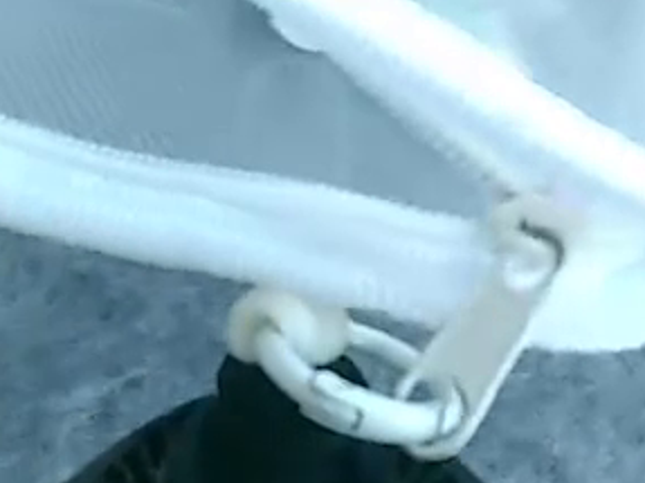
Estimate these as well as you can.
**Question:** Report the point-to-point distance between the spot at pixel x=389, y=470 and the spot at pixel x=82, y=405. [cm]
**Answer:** about 9.6 centimetres

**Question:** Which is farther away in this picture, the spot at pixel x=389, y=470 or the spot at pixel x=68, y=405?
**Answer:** the spot at pixel x=68, y=405

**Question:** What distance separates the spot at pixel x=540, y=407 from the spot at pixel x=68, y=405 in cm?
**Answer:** about 9.2 centimetres

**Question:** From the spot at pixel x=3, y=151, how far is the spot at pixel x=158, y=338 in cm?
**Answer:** about 10.8 centimetres

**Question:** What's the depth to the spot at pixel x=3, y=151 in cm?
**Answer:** about 9.2 centimetres

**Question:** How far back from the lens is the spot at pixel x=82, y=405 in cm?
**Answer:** about 18.9 centimetres

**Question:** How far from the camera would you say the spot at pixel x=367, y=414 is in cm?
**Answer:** about 10.2 centimetres

